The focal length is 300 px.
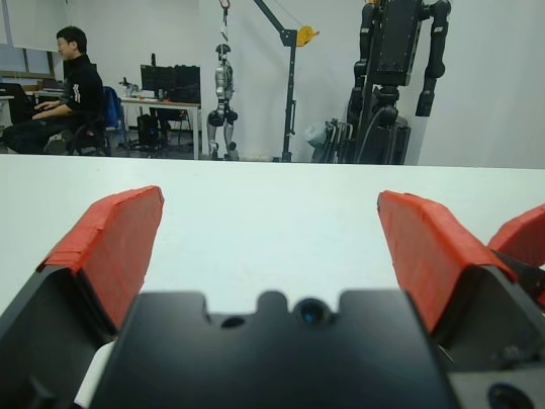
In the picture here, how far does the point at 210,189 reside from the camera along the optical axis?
481 millimetres

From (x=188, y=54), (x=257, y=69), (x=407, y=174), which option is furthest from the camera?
(x=188, y=54)

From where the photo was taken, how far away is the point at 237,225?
0.355 metres

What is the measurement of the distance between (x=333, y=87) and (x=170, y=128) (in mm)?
1830

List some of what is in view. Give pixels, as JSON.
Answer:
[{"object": "person", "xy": [69, 82]}]

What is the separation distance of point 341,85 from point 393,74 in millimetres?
1188

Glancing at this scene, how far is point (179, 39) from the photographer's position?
3305 millimetres

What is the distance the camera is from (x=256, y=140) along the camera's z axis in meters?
2.767

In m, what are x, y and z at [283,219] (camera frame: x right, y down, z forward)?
(0.014, 0.019, 0.384)

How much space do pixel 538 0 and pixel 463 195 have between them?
2.442m

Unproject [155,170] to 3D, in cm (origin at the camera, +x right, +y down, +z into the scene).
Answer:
(-22.2, -6.4, 58.3)

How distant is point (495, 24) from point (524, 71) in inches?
15.57

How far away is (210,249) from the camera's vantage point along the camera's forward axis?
295 mm

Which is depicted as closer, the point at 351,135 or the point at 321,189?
the point at 321,189

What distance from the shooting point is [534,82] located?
218.6cm

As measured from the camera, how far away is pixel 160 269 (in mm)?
255

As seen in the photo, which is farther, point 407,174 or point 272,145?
point 272,145

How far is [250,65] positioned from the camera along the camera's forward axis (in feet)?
8.436
